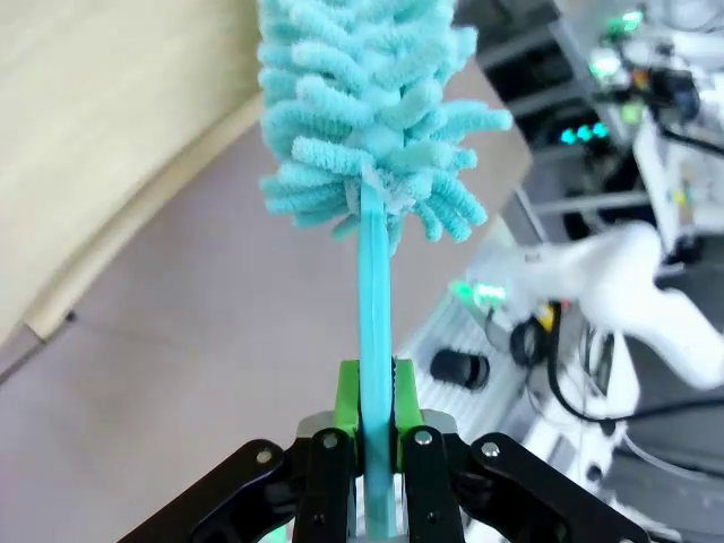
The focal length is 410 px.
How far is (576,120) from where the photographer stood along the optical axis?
1.944m

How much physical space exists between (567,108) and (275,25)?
2.343 metres

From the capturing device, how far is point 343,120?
0.382 feet

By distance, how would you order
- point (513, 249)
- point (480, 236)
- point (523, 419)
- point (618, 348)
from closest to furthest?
point (480, 236) < point (513, 249) < point (523, 419) < point (618, 348)

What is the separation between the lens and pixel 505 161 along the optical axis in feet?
2.449

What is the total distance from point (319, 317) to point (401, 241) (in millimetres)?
173

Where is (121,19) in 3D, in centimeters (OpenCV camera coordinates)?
(-21.5, -23.4, 25.2)

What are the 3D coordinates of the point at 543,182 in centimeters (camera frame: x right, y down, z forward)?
(110.5, -67.4, 236.9)

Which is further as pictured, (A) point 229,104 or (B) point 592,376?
(B) point 592,376

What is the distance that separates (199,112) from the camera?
11.56 inches

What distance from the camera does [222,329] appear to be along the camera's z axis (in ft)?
1.570

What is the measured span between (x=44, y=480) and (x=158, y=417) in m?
0.186

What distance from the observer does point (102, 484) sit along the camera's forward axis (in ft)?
1.282

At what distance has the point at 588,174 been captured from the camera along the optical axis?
264.4 centimetres

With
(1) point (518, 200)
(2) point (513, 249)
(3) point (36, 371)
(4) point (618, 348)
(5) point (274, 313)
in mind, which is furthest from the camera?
(1) point (518, 200)

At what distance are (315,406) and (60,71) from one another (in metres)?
0.499

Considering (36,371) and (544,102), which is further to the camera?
(544,102)

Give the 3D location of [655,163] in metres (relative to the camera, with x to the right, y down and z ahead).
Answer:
(1.377, -0.604, 1.562)

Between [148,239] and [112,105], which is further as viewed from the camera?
[148,239]

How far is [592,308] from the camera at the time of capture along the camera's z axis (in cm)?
63.2

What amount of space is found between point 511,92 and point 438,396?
1877mm

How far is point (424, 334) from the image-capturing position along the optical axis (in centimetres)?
84.3

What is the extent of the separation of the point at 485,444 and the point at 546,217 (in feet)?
8.490
